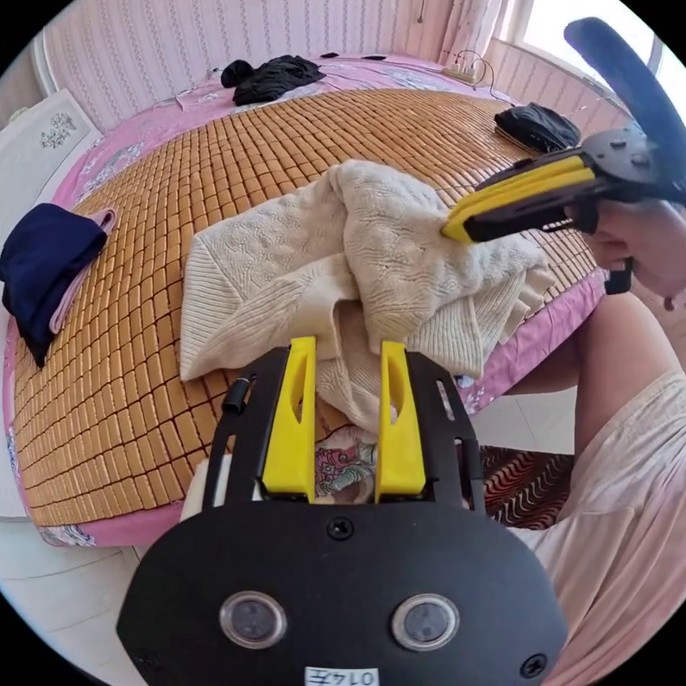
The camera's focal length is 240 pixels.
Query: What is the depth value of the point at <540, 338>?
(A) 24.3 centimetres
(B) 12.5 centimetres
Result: A
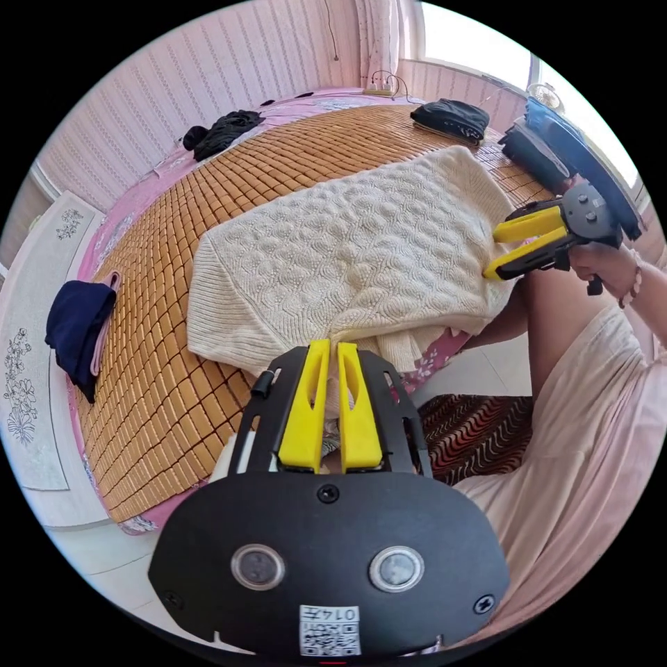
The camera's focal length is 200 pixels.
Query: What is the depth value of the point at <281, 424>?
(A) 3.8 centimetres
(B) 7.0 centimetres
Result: B
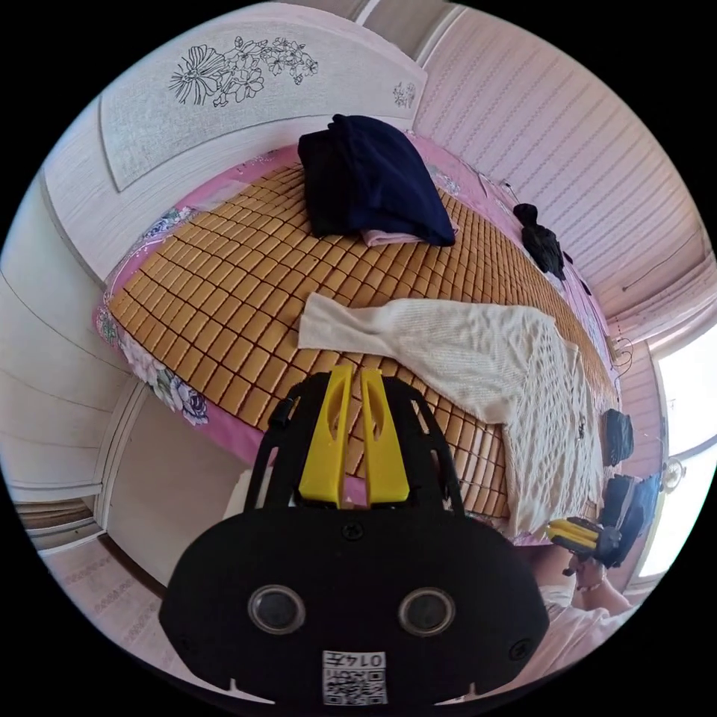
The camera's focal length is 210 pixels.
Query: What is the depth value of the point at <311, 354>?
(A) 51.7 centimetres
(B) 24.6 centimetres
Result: B
